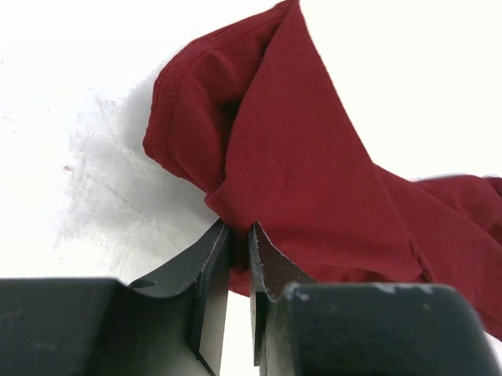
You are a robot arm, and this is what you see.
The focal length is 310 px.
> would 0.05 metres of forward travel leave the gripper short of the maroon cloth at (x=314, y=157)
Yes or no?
yes
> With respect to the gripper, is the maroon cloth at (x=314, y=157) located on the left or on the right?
right
